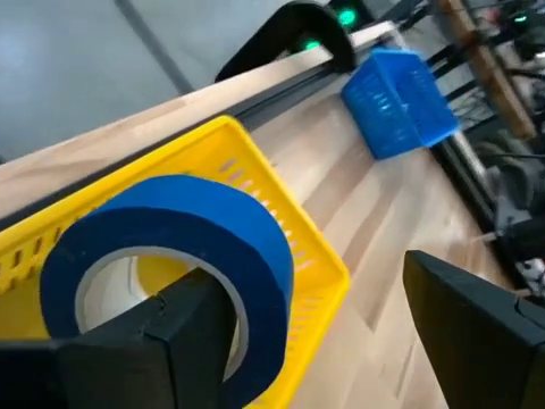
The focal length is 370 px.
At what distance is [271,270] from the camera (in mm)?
82

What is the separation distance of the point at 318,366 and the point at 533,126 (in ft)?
4.96

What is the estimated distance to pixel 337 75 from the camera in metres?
0.39

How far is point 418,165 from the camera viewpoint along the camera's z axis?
1.564ft

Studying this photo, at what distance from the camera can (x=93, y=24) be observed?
130.6 centimetres

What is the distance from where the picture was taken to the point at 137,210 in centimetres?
8.1

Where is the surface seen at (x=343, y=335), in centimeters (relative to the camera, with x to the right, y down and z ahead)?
(5.2, 9.6, 26.5)

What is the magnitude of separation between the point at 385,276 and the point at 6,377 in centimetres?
32.3

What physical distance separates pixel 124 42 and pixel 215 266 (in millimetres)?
1512

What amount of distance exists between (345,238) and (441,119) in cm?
25.9

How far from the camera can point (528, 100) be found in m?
1.46

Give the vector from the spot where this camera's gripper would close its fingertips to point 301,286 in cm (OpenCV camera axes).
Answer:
(0.1, 2.7, 10.1)

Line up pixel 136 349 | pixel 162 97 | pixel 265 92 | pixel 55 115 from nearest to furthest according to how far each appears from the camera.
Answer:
pixel 136 349 < pixel 265 92 < pixel 55 115 < pixel 162 97

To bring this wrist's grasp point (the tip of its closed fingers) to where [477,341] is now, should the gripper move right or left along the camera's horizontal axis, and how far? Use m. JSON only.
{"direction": "right", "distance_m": 0.024}

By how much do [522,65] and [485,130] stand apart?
513 millimetres

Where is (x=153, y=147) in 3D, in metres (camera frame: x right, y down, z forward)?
(-0.068, -0.033, 0.217)

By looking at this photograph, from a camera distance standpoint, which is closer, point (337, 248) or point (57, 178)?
point (57, 178)

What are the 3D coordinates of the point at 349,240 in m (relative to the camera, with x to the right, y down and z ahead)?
(0.066, 0.031, 0.313)

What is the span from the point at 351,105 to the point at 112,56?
118.6 cm

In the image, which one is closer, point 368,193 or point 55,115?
point 368,193

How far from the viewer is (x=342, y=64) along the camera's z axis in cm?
38.0

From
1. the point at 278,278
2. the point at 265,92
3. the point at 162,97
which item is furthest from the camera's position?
the point at 162,97

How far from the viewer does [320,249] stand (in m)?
0.20

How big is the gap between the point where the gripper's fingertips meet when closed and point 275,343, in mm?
28

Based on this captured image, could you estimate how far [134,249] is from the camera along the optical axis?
0.09 m

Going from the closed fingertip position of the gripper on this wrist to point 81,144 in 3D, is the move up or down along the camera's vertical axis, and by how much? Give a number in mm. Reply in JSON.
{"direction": "up", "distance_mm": 50}

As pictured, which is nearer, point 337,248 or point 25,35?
point 337,248
